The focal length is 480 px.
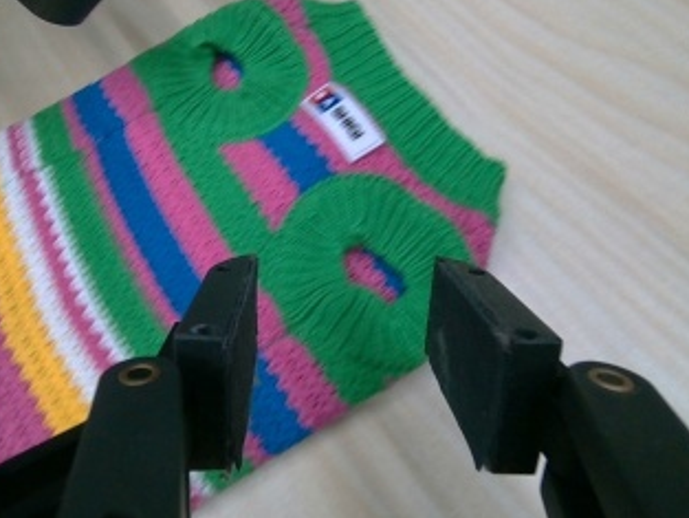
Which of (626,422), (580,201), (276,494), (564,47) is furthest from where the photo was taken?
(564,47)

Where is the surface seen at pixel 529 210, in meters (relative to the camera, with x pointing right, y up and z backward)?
(0.063, 0.017, -0.172)

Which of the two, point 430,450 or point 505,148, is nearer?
point 430,450

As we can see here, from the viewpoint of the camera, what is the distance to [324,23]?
0.193 m

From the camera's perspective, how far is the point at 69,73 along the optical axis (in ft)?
0.651

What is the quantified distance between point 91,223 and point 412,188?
0.383 feet

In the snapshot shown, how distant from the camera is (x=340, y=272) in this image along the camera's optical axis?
160 millimetres

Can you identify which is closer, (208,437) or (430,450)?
(208,437)

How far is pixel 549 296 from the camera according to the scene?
6.38 inches

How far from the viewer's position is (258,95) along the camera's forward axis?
18.3 centimetres

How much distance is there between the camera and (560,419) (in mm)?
71

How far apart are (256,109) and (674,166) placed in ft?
0.492

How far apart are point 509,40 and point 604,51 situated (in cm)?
3.5

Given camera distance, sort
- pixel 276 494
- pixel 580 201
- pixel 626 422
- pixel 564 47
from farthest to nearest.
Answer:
pixel 564 47 > pixel 580 201 > pixel 276 494 > pixel 626 422

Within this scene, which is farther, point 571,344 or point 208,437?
point 571,344

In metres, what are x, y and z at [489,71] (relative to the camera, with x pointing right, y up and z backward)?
(0.056, 0.073, -0.192)

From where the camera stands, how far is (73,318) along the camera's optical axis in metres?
0.156

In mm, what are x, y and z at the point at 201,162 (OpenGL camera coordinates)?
(-54, 37, -177)

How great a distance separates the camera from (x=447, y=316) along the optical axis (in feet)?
0.308

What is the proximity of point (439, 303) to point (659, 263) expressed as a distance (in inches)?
4.21

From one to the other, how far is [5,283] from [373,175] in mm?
137

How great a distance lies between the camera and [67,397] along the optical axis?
147 mm

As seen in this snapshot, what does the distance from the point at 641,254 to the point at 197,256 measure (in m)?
0.148
